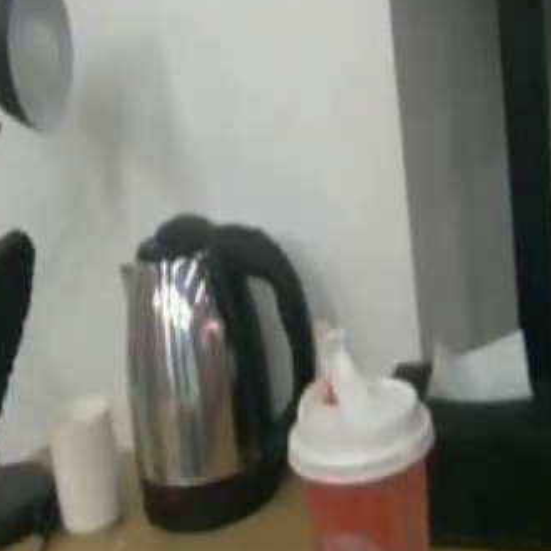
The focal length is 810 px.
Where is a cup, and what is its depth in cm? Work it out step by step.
Pixel: (80, 443)
Endpoints: (52, 469), (117, 461)
Apparent size = √((117 − 52)² + (469 − 461)²) = 65 px
Physical size ≈ 6.7 cm
Distance from the camera = focal length × physical size ÷ apparent size = 810 × 6.7 ÷ 65 = 83.5 cm
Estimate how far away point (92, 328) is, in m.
1.07
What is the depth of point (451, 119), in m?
0.88
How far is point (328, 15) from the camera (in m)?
0.82
